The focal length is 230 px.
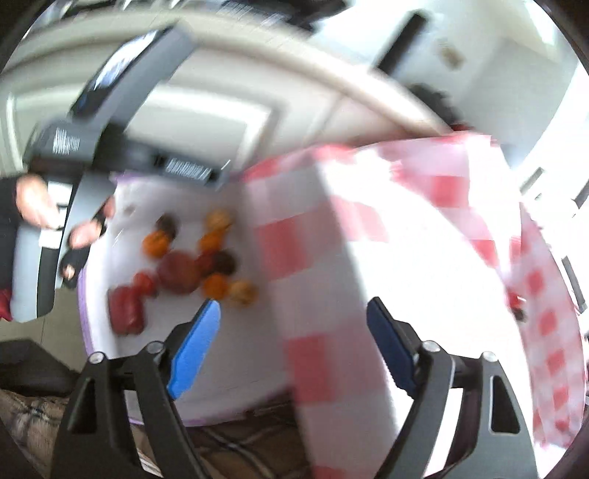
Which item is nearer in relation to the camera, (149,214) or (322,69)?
(322,69)

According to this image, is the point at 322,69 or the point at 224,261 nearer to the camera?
the point at 322,69

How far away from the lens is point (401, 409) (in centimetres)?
10.2

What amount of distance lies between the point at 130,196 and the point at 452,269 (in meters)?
0.48

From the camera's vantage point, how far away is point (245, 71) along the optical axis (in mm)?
248

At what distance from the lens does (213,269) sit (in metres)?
0.34

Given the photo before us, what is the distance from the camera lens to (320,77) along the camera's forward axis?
0.27 metres

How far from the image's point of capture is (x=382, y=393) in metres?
0.11

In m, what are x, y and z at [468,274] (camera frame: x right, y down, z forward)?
(0.256, 0.049, 0.260)

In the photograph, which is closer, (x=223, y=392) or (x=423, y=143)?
(x=223, y=392)

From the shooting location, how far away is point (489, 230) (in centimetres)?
32.8

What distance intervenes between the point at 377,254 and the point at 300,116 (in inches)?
10.29

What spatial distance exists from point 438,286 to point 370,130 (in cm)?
29.0

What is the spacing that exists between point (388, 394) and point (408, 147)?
35.4 centimetres

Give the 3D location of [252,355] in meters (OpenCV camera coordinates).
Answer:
(-0.062, 0.167, 0.299)

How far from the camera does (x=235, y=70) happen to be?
0.802ft

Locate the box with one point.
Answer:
(96, 324)

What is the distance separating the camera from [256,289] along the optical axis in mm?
368
